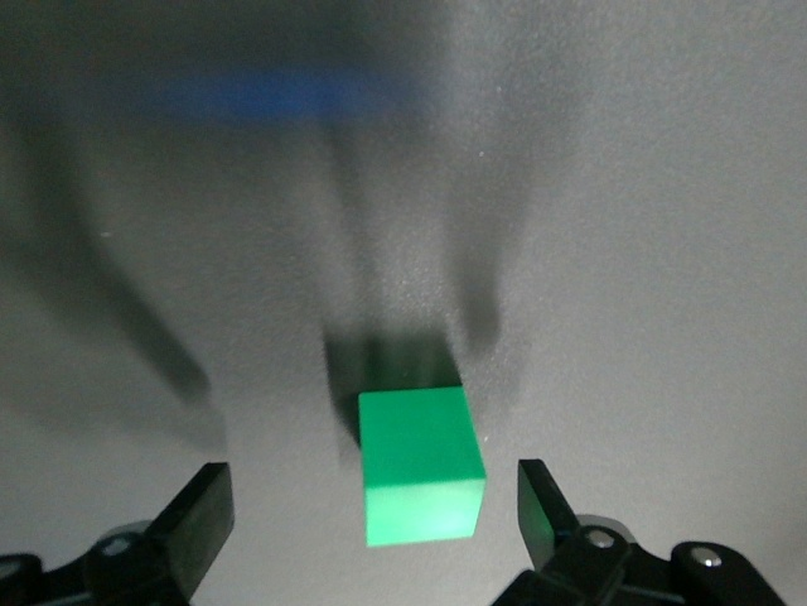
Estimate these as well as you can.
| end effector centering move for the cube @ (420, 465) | 1.4 centimeters to the right / 2.0 centimeters up |
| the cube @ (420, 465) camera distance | 13.9 centimeters |
